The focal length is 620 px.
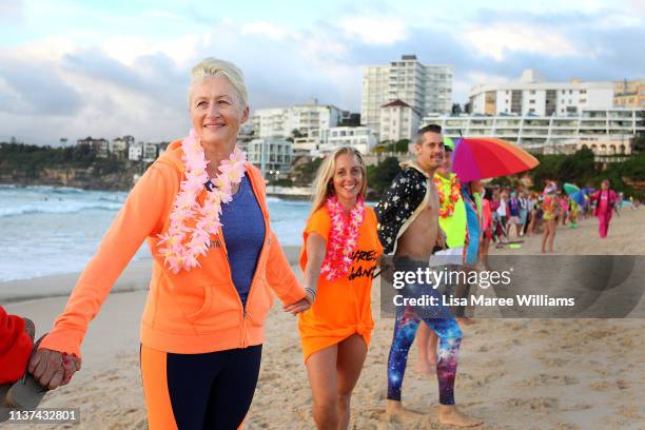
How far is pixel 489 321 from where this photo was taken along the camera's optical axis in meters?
7.57

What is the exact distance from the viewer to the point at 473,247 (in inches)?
256

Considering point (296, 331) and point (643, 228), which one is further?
point (643, 228)

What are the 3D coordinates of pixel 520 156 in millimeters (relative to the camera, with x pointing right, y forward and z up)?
(2276, 7102, 674)

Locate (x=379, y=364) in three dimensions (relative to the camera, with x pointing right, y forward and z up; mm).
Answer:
(549, 5898, -1426)

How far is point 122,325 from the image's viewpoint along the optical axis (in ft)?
25.5

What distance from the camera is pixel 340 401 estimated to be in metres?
3.49

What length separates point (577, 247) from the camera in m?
17.5

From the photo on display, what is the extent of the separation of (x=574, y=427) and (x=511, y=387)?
953 mm

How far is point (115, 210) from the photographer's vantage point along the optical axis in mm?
40750

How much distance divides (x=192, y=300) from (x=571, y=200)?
2920cm

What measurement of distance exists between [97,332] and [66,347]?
238 inches

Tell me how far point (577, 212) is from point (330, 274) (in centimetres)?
2929

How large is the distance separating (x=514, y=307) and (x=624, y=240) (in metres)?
12.3

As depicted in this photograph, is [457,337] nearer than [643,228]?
Yes

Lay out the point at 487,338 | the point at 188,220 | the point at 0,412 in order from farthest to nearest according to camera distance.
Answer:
the point at 487,338
the point at 188,220
the point at 0,412

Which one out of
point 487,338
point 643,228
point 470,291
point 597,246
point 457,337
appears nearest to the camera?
point 457,337

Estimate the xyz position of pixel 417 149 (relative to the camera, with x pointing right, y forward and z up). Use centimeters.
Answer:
(69, 444, 47)

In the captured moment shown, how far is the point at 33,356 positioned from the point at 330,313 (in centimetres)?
199

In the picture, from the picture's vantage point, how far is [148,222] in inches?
83.4

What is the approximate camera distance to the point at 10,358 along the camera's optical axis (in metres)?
1.54

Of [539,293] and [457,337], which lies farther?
[539,293]

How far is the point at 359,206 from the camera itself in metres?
3.74
